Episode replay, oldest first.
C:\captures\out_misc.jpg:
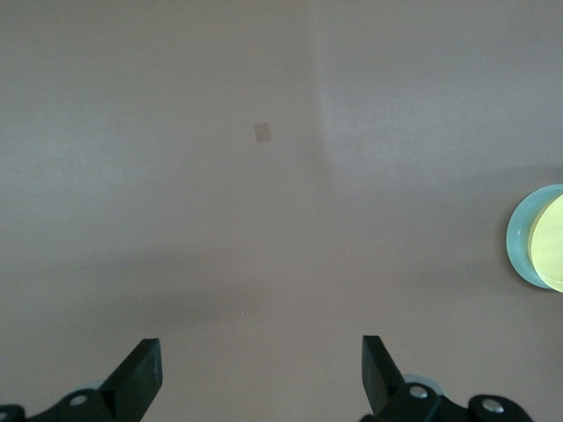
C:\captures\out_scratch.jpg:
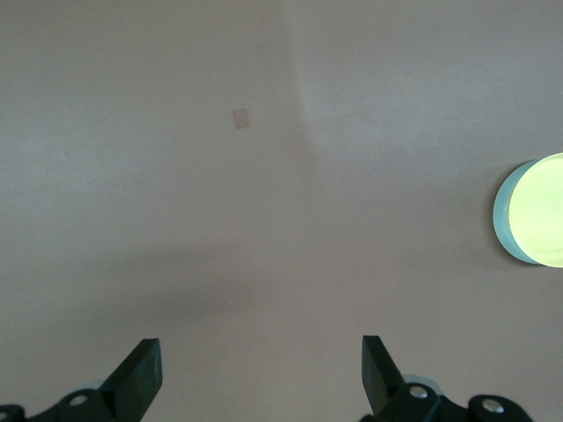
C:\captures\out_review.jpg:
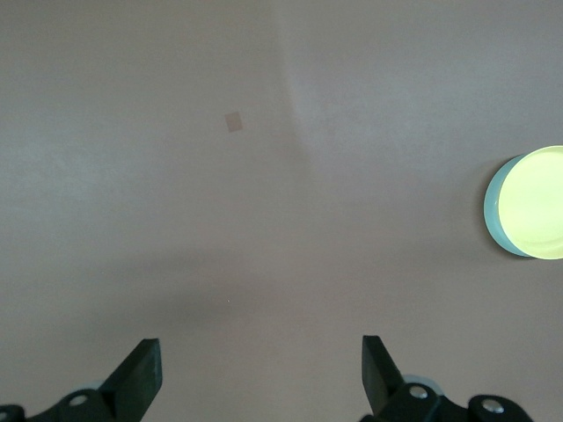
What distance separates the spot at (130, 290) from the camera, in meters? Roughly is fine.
0.59 meters

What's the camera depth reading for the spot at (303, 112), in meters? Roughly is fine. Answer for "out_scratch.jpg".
0.55 meters

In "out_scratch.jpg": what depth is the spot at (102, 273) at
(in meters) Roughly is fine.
0.57 meters

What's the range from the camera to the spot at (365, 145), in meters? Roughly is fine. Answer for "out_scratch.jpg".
0.56 meters

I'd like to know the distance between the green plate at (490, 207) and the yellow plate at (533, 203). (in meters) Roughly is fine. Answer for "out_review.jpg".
0.08 meters

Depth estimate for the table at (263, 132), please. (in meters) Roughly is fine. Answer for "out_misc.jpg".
0.56 meters

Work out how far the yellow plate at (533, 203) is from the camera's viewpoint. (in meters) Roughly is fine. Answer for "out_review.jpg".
0.57 meters

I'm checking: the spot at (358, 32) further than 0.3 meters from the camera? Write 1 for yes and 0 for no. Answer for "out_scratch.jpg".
1

